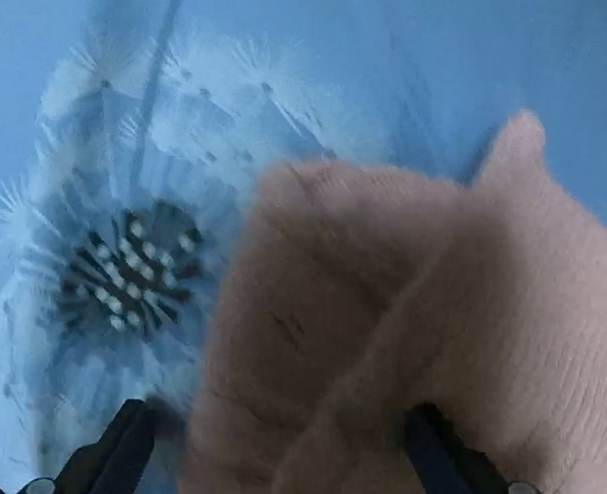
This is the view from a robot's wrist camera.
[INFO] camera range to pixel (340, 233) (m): 0.11
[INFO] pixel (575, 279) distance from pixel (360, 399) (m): 0.08
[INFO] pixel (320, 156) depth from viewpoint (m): 0.12
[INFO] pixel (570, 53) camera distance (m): 0.13
